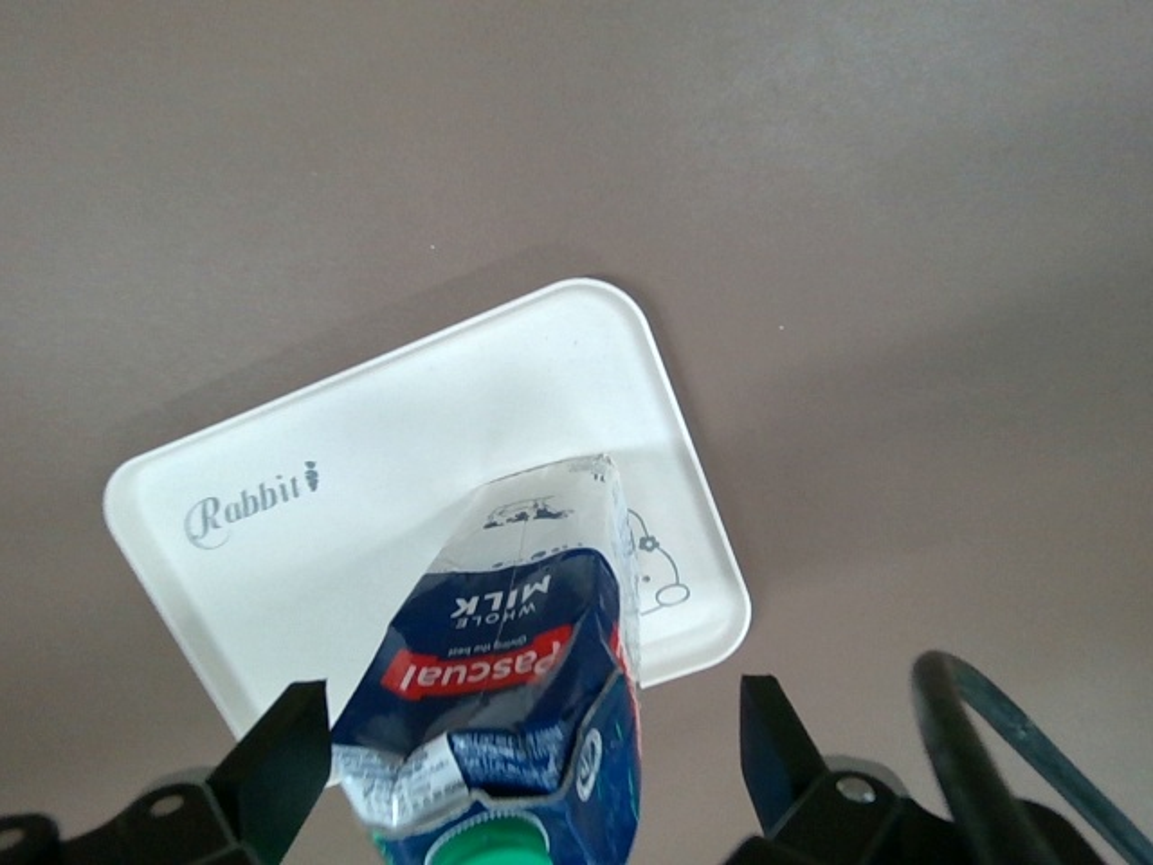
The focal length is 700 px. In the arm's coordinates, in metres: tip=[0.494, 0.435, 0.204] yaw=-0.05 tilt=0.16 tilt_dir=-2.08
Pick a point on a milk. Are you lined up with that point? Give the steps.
Milk: pixel (514, 685)
Where the gripper would land: (568, 527)
Error right in the picture ≈ -0.007 m
Error up in the picture ≈ -0.011 m
Picture right, in the arm's axes = (cos(yaw), sin(yaw)) = (cos(-0.05), sin(-0.05)) = (0.999, -0.050)
Picture up, in the arm's axes = (-sin(yaw), cos(yaw)) = (0.050, 0.999)
Move = error right * picture right + error up * picture up = -0.007 * (0.999, -0.050) + (-0.011) * (0.050, 0.999) = (-0.008, -0.011) m
New position = tip + move = (0.494, 0.435) + (-0.008, -0.011) = (0.486, 0.424) m
Length of the move = sqrt((-0.008)^2 + (-0.011)^2) = 0.014 m
Lined up (within 0.02 m)? 0.014 < 0.02, so yes
